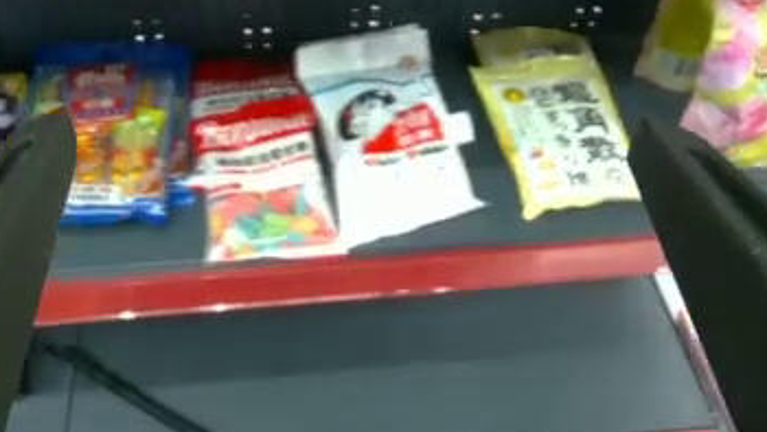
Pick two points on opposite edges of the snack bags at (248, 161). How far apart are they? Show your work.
Physical size ≈ 12.0 cm
Edges: (192, 172), (317, 148)
Size in the image = √((317 − 192)² + (172 − 148)²) = 127 px
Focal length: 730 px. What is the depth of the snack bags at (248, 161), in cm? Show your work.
Depth = focal length × physical size ÷ size in the image = 730 × 12.0 ÷ 127 = 69.0 cm
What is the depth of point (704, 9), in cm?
71.6
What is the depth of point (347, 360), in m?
0.99
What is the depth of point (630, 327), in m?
1.03
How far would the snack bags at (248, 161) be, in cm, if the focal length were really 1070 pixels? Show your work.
Depth = focal length × physical size ÷ size in the image = 1070 × 12.0 ÷ 127 = 101.1 cm
